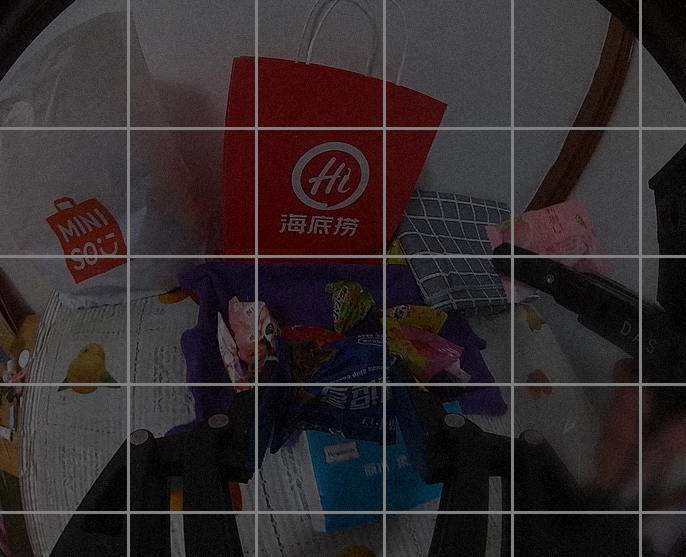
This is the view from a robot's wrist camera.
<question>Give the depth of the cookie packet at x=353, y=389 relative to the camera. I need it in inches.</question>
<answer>The camera is 4.0 in from the cookie packet at x=353, y=389.</answer>
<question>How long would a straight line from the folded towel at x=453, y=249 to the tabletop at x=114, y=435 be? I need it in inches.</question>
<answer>Looks like 20.8 in.</answer>
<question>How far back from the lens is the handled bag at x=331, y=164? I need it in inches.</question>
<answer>Estimated at 10.7 in.</answer>
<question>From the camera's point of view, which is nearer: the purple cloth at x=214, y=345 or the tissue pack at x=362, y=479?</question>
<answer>That would be the tissue pack.</answer>
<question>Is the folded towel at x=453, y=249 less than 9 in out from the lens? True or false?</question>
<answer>false</answer>
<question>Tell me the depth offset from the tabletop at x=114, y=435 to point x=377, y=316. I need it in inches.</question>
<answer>Point x=377, y=316 is 7.5 in farther back.</answer>
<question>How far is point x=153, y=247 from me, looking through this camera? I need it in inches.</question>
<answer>9.4 in, roughly.</answer>
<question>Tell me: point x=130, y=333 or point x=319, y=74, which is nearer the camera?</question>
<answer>That would be point x=319, y=74.</answer>
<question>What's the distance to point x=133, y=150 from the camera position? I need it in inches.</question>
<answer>Maybe 6.4 in.</answer>
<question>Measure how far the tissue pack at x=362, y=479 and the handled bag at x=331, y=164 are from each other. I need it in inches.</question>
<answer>My estimate is 11.4 in.</answer>
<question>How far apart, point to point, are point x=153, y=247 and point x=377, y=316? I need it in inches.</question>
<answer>I'd say 11.0 in.</answer>
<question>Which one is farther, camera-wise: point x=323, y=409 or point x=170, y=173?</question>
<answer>The more distant is point x=170, y=173.</answer>
